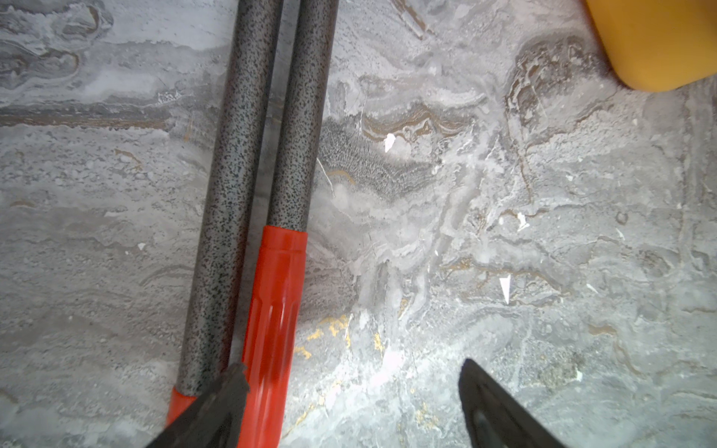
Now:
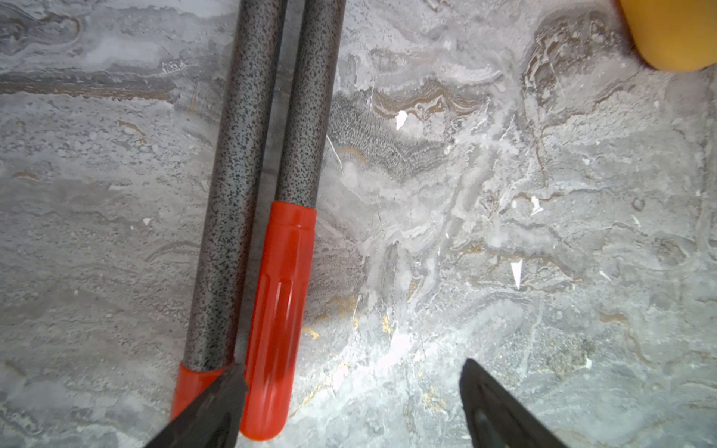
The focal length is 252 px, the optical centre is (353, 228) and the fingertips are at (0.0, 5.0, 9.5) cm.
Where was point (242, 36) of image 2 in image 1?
[235, 70]
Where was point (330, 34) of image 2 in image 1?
[319, 66]
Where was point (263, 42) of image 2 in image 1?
[254, 75]
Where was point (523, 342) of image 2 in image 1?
[514, 356]
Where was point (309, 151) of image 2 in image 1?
[300, 177]
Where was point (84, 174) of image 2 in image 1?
[80, 202]
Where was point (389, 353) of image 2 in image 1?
[381, 371]
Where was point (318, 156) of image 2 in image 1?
[309, 181]
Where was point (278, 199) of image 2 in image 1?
[270, 224]
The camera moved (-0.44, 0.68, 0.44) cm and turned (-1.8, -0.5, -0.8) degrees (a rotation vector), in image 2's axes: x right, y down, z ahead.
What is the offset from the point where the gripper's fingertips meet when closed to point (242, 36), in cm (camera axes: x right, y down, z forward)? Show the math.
Same point in image 1: (235, 70)
Lens distortion: small
Corrected for the turn = (235, 70) rotated by (1.8, 0.5, 0.8) degrees = (238, 58)
Parallax in y = 58 - 36 = 22 px
Pixels from centre = 58 - 228 = -170 px
Depth = (focal length * move down - pixels from centre * move ahead) / parallax = (252 * 0.68 - (-170) * 0.44) / 22 = (171.36 - (-74.8)) / 22 = 246.16 / 22 = 11.2 cm
Right of the camera ≈ -4.9 cm
Down from the camera ≈ -8.0 cm
Offset = (right, down, depth) - fingertips = (-4.9, -8.0, 11.2) - (0.0, 5.0, 9.5) = (-4.9, -13.0, 1.7) cm
Between the fingers? no
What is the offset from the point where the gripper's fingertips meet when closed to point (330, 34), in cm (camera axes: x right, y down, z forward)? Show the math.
Same point in image 1: (319, 66)
Lens distortion: small
Corrected for the turn = (319, 66) rotated by (1.8, 0.5, 0.8) degrees = (323, 54)
Parallax in y = 54 - 34 = 20 px
Pixels from centre = 54 - 228 = -174 px
Depth = (focal length * move down - pixels from centre * move ahead) / parallax = (252 * 0.68 - (-174) * 0.44) / 20 = (171.36 - (-76.56)) / 20 = 247.92 / 20 = 12.4 cm
Right of the camera ≈ -1.1 cm
Down from the camera ≈ -8.9 cm
Offset = (right, down, depth) - fingertips = (-1.1, -8.9, 12.4) - (0.0, 5.0, 9.5) = (-1.1, -13.9, 2.9) cm
Between the fingers? no
